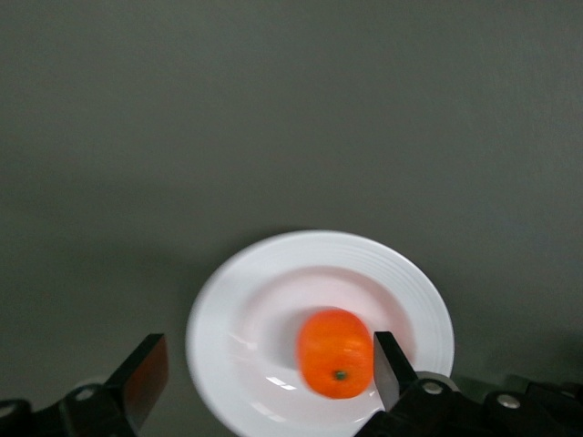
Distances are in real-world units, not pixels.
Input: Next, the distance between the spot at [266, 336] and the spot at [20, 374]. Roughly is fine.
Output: Approximately 26cm.
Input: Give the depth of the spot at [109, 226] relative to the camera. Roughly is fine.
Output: Approximately 32cm.
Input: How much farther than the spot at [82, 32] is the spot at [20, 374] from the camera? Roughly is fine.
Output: Approximately 9cm.
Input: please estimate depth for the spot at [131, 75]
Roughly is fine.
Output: Approximately 28cm.
